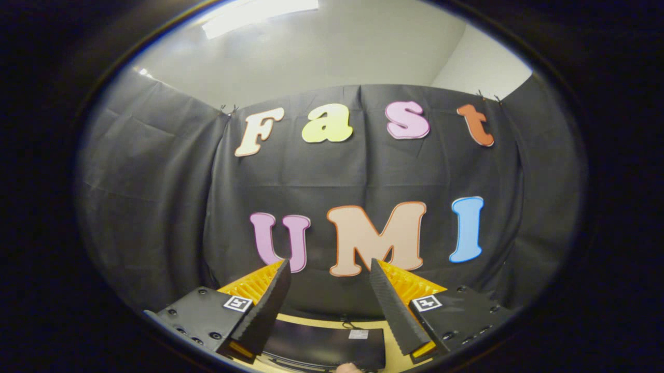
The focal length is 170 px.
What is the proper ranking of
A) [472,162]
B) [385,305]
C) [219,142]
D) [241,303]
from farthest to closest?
[219,142], [472,162], [385,305], [241,303]

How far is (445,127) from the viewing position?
611 mm

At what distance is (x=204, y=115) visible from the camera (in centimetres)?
72.8

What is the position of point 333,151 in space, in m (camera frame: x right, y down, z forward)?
(-0.012, -0.198, 0.680)

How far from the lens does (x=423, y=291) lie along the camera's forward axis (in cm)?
7.8

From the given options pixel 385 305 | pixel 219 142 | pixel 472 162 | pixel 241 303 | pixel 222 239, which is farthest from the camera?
pixel 219 142

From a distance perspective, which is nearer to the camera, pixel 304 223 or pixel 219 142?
pixel 304 223

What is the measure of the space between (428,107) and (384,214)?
64.8 centimetres

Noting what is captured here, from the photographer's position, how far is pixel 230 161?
78.7cm

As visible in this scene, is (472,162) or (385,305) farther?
(472,162)

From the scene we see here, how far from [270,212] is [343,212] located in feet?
1.024

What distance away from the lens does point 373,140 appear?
66.2 cm

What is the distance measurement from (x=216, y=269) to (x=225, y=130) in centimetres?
96.7

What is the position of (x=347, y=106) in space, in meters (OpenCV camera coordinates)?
(0.054, -0.485, 0.726)

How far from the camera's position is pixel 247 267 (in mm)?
654

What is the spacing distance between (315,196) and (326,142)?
26.8 cm

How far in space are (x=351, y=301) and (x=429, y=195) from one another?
1.906 ft

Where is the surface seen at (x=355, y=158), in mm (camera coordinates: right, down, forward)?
(74, -156, 651)

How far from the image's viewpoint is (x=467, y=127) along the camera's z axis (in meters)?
0.586

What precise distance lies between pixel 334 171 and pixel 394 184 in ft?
0.775

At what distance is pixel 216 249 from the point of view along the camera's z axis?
26.55 inches

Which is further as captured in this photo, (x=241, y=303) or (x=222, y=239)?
(x=222, y=239)

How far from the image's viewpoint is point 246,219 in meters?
0.695
